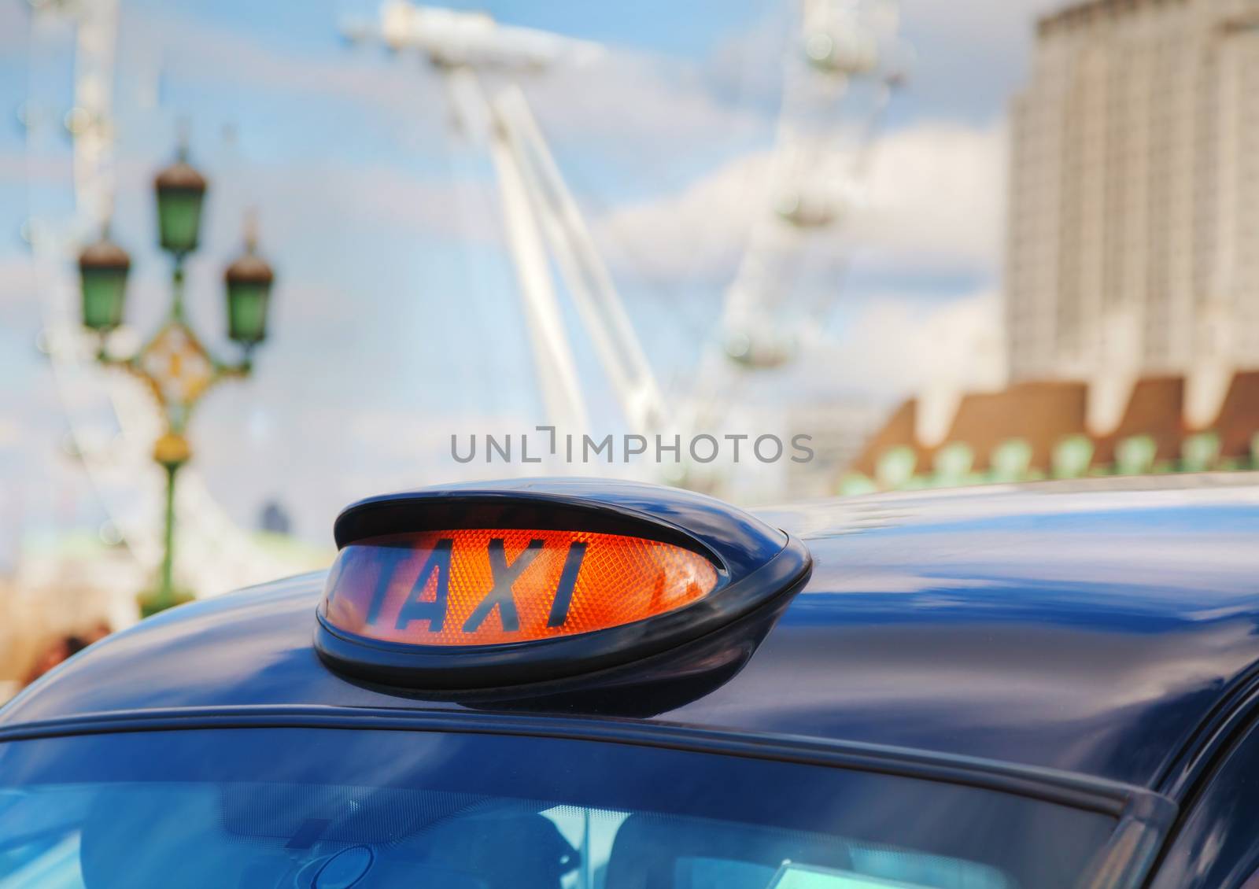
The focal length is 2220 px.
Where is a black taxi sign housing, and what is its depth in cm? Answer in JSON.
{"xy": [538, 582], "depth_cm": 171.8}
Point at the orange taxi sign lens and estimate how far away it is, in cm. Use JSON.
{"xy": [507, 586], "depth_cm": 172.0}
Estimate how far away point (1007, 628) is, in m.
1.695
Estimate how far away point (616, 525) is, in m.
1.721
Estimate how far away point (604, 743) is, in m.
1.694
